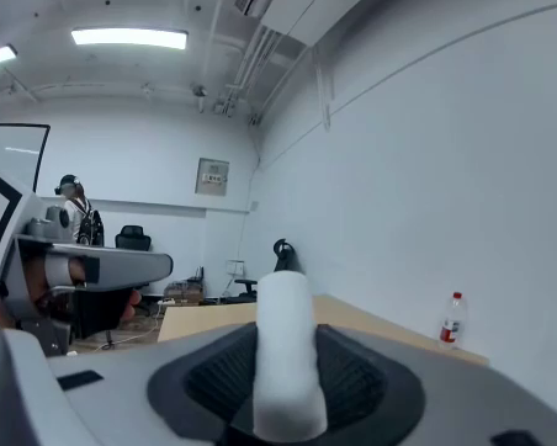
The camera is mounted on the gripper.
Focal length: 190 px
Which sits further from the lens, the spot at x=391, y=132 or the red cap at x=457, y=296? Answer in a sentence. Ranking the red cap at x=457, y=296 and the spot at x=391, y=132 by depth, the farther comes out as the spot at x=391, y=132.
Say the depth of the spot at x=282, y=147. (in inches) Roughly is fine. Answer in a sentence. The spot at x=282, y=147 appears at a camera distance of 89 in.
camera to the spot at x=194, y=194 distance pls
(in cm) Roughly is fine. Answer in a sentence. The distance from the camera to the spot at x=194, y=194 is 270 cm.
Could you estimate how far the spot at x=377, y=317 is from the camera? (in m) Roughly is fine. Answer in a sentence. Relative to the camera, the spot at x=377, y=317 sits at a depth of 0.84 m.
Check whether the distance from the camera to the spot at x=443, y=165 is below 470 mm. No.
